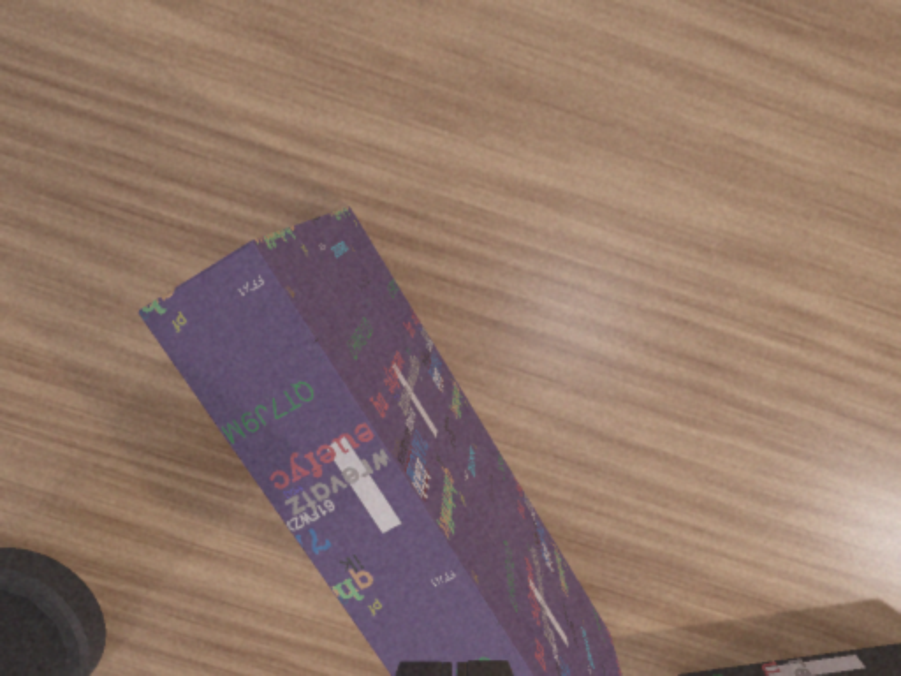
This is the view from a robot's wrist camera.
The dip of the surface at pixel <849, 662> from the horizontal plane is 90°.
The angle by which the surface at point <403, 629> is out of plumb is 90°.
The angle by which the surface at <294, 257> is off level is 90°.
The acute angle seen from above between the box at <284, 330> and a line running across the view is 59°.
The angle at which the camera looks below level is 76°.
